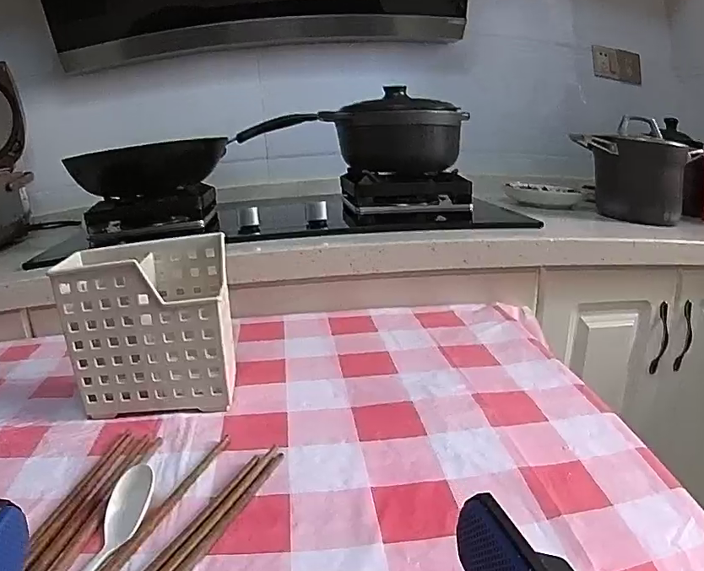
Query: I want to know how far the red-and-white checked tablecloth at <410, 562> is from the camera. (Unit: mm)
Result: about 273 mm
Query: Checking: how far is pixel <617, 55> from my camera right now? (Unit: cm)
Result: about 124.0 cm
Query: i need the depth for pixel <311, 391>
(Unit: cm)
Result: about 48.3 cm
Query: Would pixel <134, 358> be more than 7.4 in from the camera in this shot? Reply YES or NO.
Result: YES
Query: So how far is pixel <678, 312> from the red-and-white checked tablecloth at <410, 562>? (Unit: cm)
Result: about 76.5 cm
